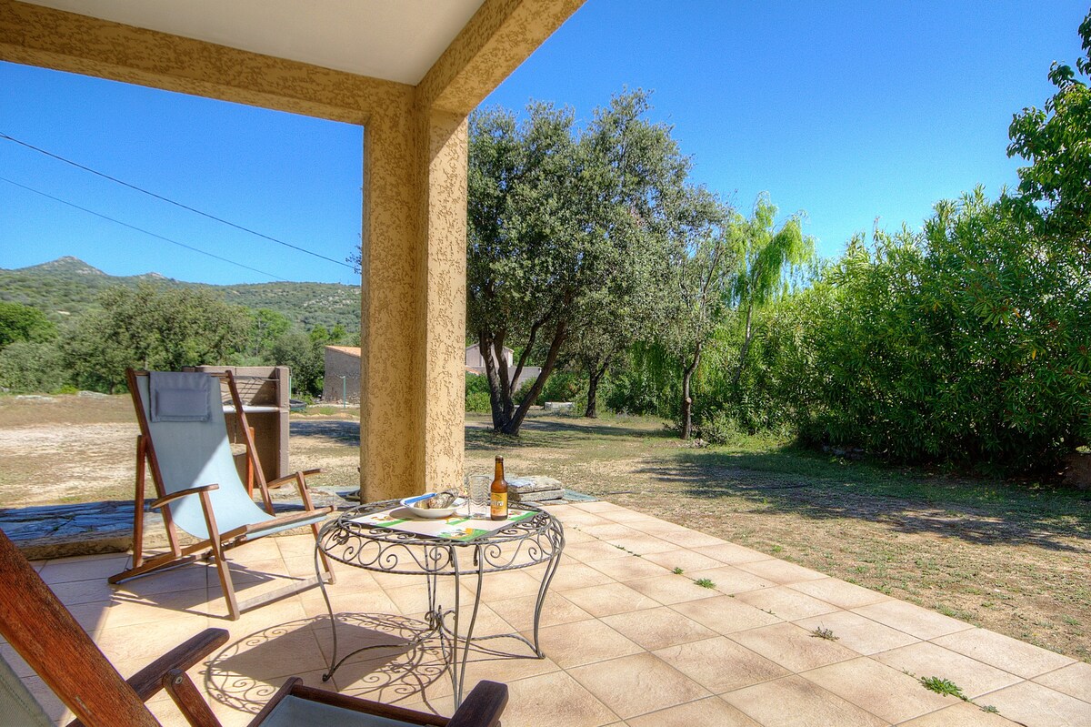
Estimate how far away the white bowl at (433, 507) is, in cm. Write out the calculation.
Edge pixels: (402, 507), (466, 501)
Real size ≈ 21.3 cm
Size in pixels = √((466 − 402)² + (507 − 501)²) = 64 px
Focal length ≈ 650 px
Depth = focal length × real size ÷ size in pixels = 650 × 21.3 ÷ 64 = 216.3 cm
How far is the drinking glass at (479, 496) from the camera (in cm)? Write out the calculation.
Edge pixels: (479, 474), (476, 517)
Real size ≈ 15.6 cm
Size in pixels = √((479 − 476)² + (517 − 474)²) = 43 px
Depth = focal length × real size ÷ size in pixels = 650 × 15.6 ÷ 43 = 235.8 cm
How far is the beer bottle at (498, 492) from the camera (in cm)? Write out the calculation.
Edge pixels: (498, 455), (498, 520)
Real size ≈ 21.9 cm
Size in pixels = 520 − 455 = 65 px
Depth = focal length × real size ÷ size in pixels = 650 × 21.9 ÷ 65 = 219.0 cm
